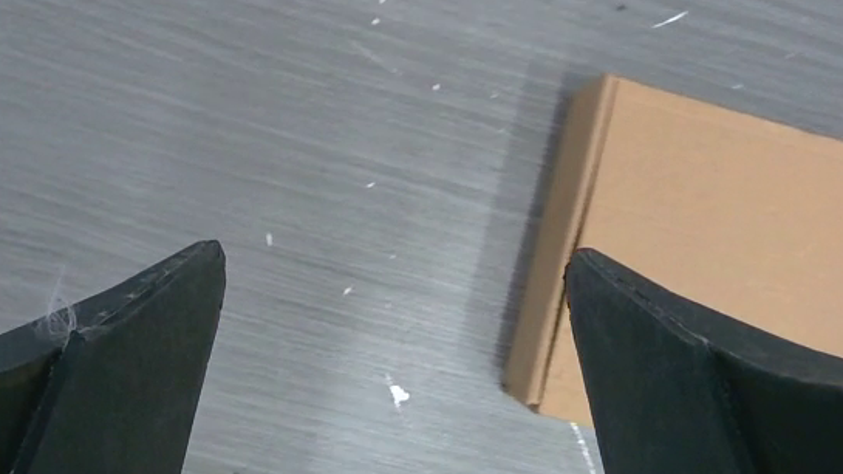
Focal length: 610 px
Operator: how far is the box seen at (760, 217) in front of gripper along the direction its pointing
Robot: Approximately 10.7 centimeters
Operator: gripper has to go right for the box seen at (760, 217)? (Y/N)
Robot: Y
